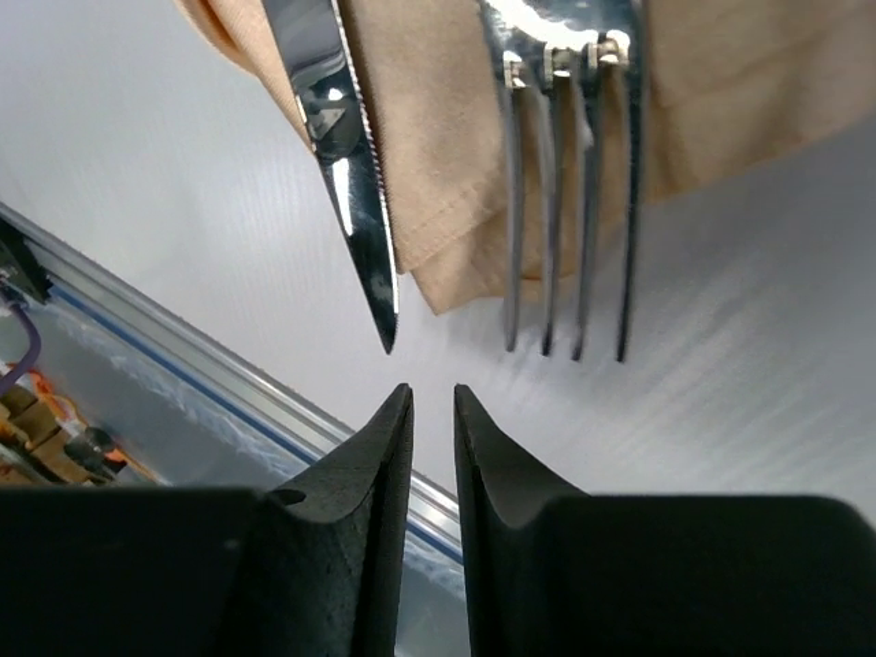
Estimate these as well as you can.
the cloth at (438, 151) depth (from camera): 0.09 meters
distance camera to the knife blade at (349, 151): 0.10 meters
